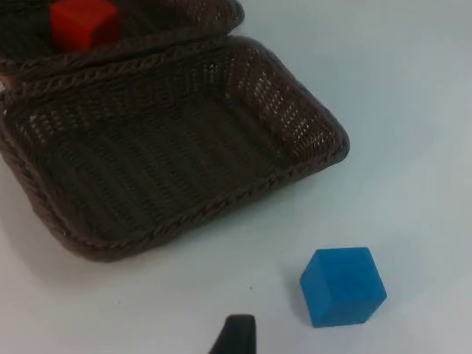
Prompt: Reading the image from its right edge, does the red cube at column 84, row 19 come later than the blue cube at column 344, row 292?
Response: Yes.

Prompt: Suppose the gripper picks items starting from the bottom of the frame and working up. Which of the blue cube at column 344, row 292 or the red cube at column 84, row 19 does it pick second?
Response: The red cube.

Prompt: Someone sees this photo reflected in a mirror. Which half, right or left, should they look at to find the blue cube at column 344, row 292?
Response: Left.

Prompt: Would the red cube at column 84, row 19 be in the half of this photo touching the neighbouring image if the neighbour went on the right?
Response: No.

